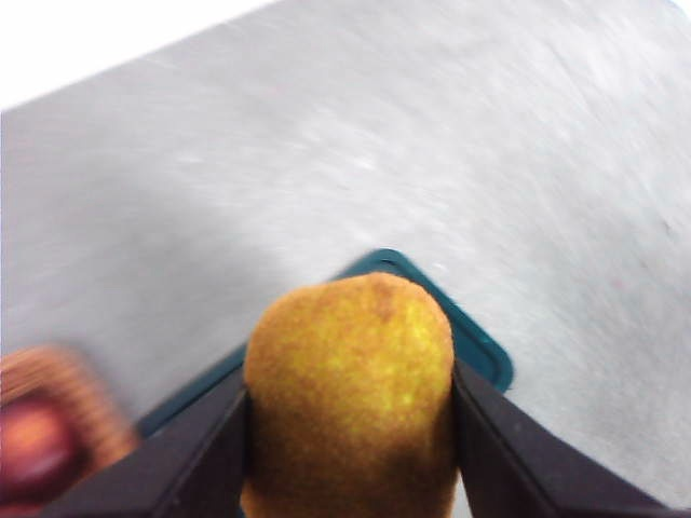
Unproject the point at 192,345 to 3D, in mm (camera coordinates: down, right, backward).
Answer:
(70, -130, -398)

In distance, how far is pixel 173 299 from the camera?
16.40 inches

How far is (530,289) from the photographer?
45.4 centimetres

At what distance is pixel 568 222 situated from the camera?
49.8 centimetres

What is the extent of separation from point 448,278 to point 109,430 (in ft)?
0.962

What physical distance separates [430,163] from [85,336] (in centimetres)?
36.1

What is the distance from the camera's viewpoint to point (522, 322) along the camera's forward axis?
436mm

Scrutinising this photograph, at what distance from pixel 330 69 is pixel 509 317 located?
0.355 metres

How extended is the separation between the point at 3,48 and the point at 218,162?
0.715 ft

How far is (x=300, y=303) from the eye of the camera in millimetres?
114

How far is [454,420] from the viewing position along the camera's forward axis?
114mm

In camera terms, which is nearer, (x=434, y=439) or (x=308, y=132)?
(x=434, y=439)

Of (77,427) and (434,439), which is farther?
(77,427)

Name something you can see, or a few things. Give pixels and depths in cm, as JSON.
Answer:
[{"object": "dark tray", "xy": [476, 351], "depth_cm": 41.3}]

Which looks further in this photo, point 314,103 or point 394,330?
point 314,103

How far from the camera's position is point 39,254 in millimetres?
426

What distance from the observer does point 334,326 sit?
0.350ft

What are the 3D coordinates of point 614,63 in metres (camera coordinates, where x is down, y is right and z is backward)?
(-0.255, 0.338, -0.639)
